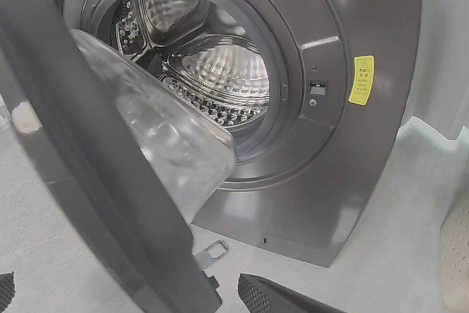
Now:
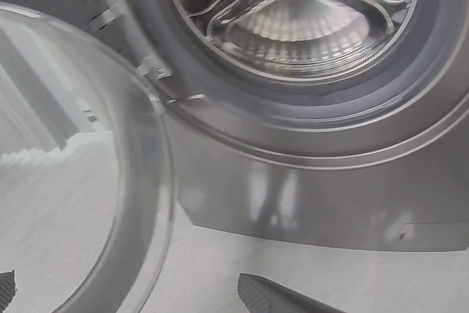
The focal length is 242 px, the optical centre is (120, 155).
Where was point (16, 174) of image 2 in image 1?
[10, 136]
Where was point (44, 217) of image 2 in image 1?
[31, 179]
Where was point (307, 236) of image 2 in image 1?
[204, 224]
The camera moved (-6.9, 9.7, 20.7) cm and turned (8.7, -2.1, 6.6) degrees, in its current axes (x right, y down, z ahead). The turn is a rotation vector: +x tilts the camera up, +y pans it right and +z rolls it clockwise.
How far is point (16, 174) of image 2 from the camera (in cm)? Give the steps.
Same point in image 1: (10, 136)
Lens distortion: too large to triangulate
Depth by eye ~ 176.4 cm
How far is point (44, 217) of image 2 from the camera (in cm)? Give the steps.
Same point in image 1: (31, 179)
Lens distortion: small
Without the rotation = (31, 179) rotated by (-8.7, 2.1, -6.6) degrees = (44, 226)
Disparity in y = 226 - 217 = 9 px, too small to triangulate
Depth by eye ~ 106.1 cm
